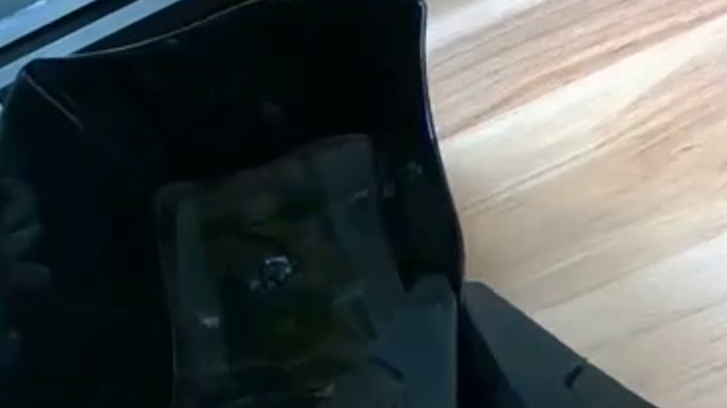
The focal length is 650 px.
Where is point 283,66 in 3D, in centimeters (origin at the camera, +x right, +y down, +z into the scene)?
(-1.6, -2.8, 13.4)

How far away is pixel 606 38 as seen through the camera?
0.141 meters

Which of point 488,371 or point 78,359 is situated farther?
point 78,359

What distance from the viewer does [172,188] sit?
15.5 cm

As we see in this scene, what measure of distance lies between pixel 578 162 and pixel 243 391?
0.282 ft

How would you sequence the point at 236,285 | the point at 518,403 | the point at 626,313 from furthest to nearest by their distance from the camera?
1. the point at 236,285
2. the point at 626,313
3. the point at 518,403

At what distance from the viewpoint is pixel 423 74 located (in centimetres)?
12.8

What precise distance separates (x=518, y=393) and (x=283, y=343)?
7.8 centimetres

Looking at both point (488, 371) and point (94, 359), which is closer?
point (488, 371)

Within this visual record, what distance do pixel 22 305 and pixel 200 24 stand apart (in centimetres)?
6.3

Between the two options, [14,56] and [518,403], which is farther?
[14,56]

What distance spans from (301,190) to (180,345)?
0.143 ft

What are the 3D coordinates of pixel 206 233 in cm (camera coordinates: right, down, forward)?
(-3.6, 0.7, 15.3)

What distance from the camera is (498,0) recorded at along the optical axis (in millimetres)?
153

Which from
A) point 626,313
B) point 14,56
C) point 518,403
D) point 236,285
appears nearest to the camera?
point 518,403

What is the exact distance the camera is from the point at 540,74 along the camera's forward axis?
143mm

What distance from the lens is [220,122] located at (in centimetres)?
14.4

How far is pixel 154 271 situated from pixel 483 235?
2.91 inches

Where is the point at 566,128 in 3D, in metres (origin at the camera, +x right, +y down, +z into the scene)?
(0.044, -0.016, 0.137)

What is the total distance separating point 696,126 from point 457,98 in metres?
0.051

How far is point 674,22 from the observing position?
138 millimetres

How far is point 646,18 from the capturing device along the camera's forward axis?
0.140 meters

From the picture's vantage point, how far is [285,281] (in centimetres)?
14.4
